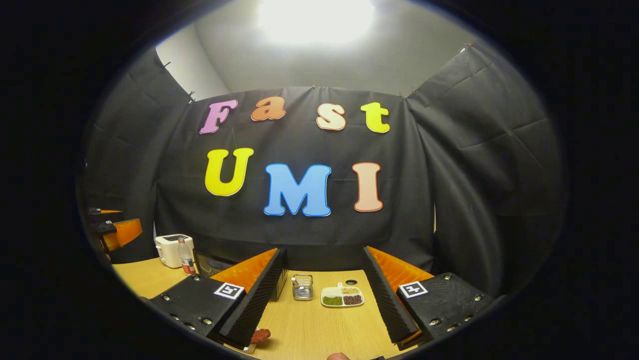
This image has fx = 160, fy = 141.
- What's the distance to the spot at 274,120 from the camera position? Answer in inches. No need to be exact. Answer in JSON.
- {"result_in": 36}
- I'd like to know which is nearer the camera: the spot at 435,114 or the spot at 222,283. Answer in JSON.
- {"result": "spot at 222,283"}
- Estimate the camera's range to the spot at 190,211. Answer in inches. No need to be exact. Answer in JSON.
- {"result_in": 30}
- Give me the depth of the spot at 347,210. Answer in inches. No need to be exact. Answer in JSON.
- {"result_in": 32}
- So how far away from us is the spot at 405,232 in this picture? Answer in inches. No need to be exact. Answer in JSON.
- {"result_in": 30}
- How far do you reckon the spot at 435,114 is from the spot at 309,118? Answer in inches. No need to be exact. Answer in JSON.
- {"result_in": 32}
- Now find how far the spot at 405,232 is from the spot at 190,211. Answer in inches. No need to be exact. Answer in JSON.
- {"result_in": 51}
